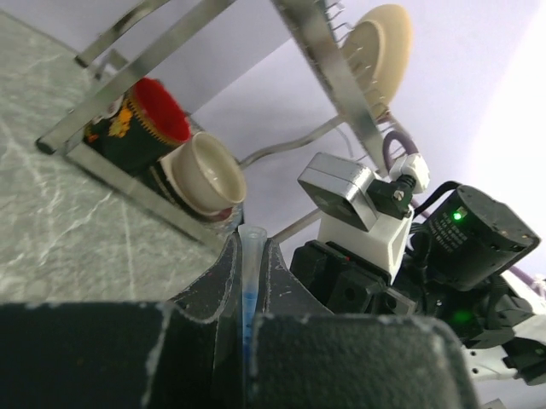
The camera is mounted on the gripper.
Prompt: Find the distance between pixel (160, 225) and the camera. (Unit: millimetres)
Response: 541 millimetres

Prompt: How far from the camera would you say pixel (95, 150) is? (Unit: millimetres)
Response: 433 millimetres

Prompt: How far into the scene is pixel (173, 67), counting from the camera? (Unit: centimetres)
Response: 79.4 centimetres

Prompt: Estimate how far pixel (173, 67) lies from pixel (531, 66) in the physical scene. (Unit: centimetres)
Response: 78.3 centimetres

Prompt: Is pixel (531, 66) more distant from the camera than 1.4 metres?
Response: No

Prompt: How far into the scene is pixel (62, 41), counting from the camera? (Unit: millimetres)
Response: 603 millimetres

